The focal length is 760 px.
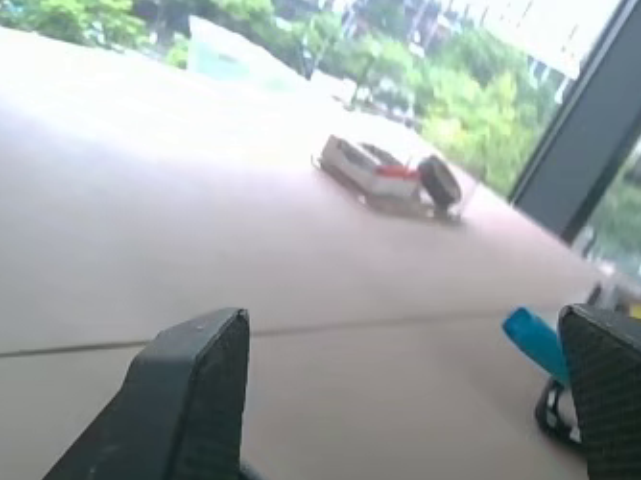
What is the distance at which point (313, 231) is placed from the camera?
19.66 inches

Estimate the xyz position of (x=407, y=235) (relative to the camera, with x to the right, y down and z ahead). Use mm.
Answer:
(67, -3, 581)

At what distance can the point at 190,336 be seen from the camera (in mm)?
86

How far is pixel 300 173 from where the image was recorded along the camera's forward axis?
23.43 inches

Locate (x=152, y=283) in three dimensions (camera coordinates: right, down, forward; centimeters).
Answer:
(-7.7, 2.1, 35.2)

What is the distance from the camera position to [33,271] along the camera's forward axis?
318mm

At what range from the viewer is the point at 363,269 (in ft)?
1.57

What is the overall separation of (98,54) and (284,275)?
328 mm

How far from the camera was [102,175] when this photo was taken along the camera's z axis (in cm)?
43.8

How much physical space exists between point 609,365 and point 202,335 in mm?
47

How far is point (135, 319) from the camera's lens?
1.043ft

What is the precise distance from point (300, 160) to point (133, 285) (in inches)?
11.93

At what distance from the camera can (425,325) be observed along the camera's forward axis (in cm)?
44.2

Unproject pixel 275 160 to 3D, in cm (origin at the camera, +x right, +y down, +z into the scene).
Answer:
(-3.5, -6.1, 60.0)

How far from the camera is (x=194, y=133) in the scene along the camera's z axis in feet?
1.89

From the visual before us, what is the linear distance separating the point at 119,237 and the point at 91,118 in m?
0.16
